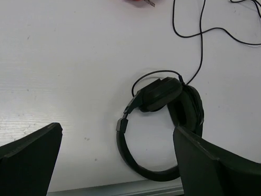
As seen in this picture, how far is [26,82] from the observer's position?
1.164 feet

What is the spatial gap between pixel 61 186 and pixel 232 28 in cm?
55.1

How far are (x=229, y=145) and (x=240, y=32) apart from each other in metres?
0.30

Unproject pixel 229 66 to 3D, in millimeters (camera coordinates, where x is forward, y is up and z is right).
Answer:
(521, 78, 247)

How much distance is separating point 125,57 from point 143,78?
5.7 cm

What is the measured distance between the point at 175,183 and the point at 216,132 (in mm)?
151

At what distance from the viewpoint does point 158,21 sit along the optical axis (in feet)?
1.57

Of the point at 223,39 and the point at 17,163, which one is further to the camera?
the point at 223,39

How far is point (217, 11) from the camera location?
55.0cm

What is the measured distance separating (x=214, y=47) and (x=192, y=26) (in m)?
0.08

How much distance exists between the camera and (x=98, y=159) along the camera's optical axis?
0.37 meters

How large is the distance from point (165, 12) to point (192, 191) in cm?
46.0

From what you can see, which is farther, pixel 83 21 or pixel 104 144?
pixel 83 21

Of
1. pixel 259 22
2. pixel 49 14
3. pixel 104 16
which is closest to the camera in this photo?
pixel 49 14

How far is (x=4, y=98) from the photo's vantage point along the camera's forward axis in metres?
0.34

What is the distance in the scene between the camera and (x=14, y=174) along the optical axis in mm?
87

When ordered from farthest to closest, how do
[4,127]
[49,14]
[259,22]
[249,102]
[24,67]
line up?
[259,22] > [249,102] > [49,14] > [24,67] > [4,127]

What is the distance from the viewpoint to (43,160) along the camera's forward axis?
117mm

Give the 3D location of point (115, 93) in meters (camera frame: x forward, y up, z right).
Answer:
(0.406, 0.010, -0.030)

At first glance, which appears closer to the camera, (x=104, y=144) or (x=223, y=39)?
(x=104, y=144)

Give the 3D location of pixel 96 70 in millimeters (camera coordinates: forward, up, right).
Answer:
(403, 52, -66)

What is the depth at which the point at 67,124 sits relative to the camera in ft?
1.19

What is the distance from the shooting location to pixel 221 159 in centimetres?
8.2
